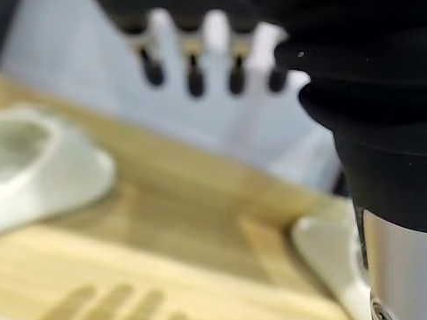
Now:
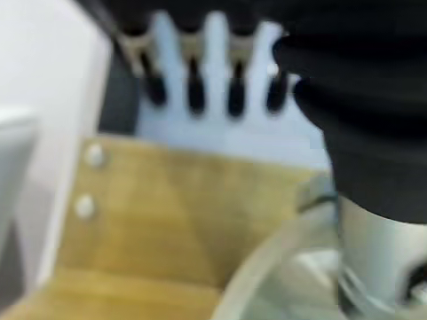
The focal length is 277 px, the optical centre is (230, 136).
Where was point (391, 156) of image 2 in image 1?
on the gripper
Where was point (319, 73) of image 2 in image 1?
on the gripper
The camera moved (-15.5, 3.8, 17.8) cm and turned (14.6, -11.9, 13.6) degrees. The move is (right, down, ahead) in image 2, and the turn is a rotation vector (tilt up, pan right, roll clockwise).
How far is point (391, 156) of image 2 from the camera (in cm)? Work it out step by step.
Same point in image 1: it moves with the camera, so can't triangulate
Depth ≈ 7.0 cm
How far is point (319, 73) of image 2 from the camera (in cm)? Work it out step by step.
Same point in image 1: it moves with the camera, so can't triangulate
Depth ≈ 6.4 cm
